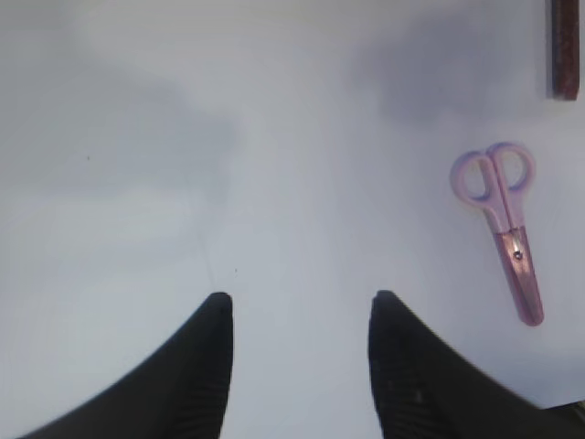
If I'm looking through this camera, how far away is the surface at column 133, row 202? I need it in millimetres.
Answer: Approx. 280 mm
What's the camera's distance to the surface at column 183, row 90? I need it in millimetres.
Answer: Approx. 276 mm
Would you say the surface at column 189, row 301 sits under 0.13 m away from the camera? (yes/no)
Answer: No
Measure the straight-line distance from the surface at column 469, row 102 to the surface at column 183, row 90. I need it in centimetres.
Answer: Approx. 18 cm
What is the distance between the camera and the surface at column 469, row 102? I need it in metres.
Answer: Approx. 0.29 m
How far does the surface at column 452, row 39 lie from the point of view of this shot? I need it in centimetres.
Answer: Approx. 29 cm
